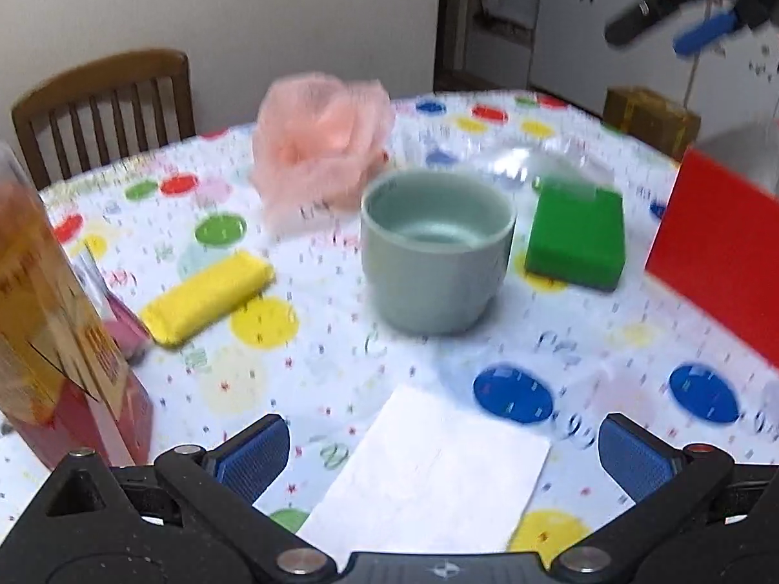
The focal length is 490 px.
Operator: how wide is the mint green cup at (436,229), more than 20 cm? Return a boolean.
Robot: false
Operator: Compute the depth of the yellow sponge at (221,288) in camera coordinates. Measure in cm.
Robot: 28.6
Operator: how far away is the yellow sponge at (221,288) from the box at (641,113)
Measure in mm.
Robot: 1894
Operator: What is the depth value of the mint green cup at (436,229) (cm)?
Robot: 31.5
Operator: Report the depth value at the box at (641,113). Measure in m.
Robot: 1.744
